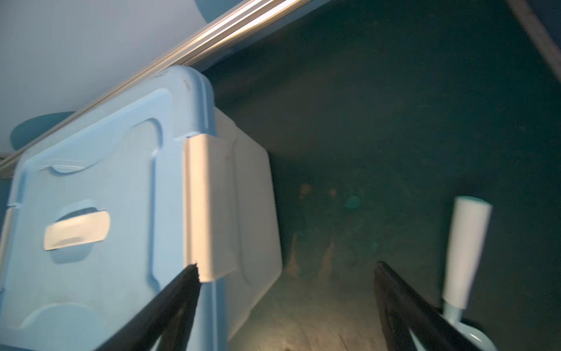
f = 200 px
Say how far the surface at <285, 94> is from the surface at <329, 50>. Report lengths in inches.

It comes to 3.8 inches.

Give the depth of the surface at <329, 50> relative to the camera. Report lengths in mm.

That's 317 millimeters.

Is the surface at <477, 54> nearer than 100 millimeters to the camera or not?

No

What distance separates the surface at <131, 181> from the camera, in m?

Looks like 0.173 meters.

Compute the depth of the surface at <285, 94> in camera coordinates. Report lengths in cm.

I'd say 33.5 centimeters.

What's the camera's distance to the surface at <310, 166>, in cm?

Estimated at 29.4 centimeters.

